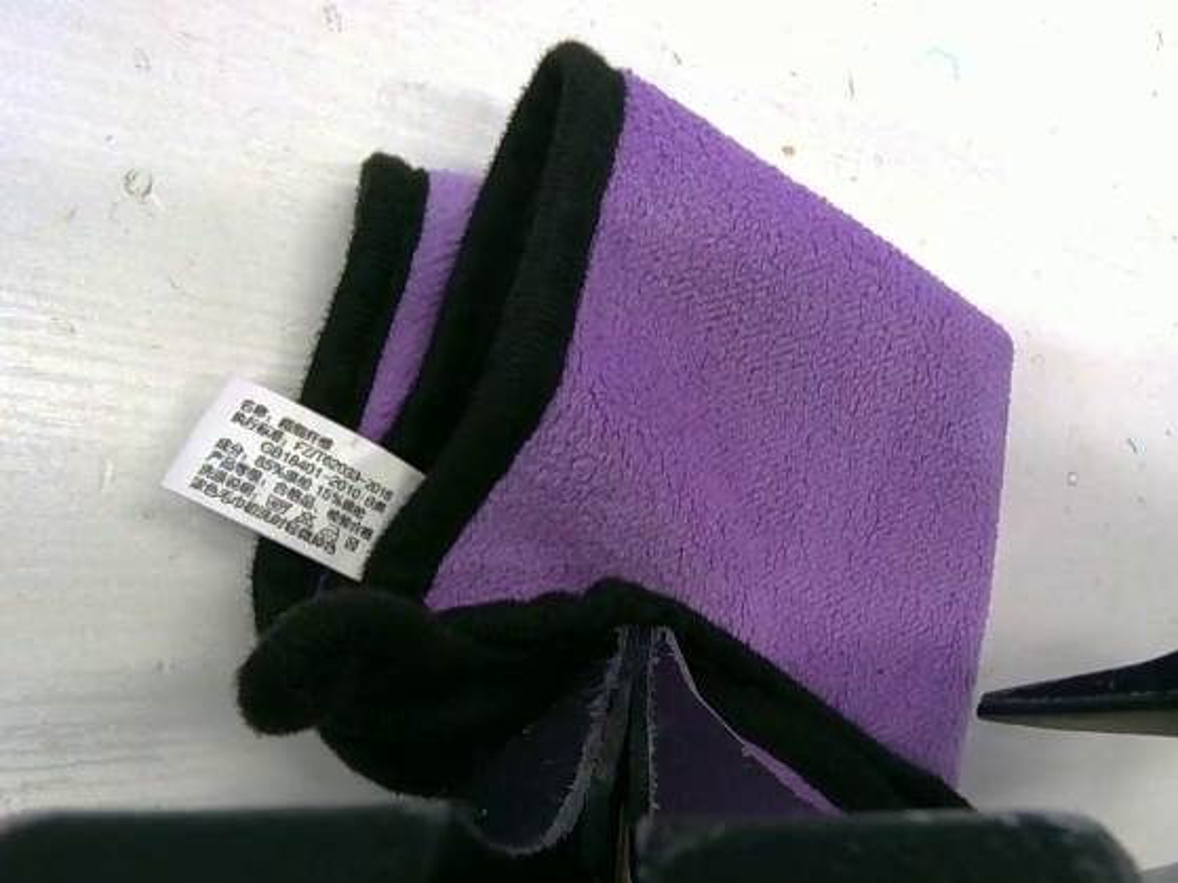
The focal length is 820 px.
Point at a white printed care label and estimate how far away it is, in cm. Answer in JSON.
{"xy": [264, 462], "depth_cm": 12.8}
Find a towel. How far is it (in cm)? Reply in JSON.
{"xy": [704, 416], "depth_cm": 15.3}
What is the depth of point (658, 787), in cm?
8.1
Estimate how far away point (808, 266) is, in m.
0.159
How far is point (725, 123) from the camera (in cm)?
18.7
